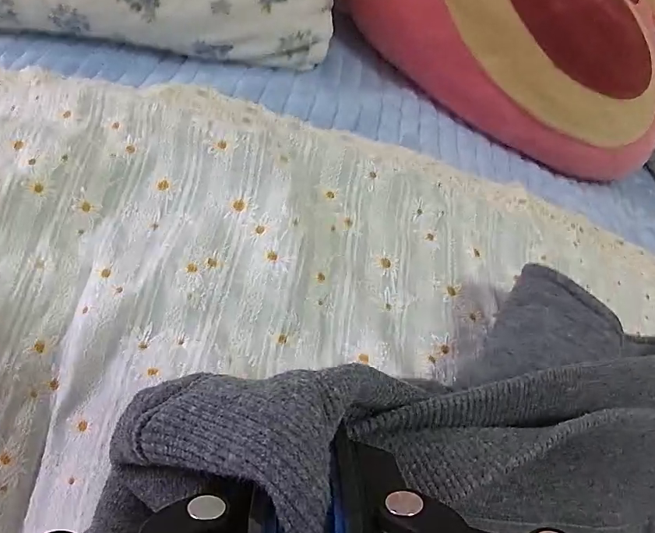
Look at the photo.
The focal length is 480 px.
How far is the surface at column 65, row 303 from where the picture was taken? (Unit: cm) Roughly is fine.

About 18 cm.

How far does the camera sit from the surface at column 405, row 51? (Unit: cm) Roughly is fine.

Its depth is about 35 cm.

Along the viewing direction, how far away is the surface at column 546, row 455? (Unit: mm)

Its depth is about 147 mm.

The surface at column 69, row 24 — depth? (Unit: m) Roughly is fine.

Roughly 0.27 m.

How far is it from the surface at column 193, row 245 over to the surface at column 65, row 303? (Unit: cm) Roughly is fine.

It's about 6 cm.

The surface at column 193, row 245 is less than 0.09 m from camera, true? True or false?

false

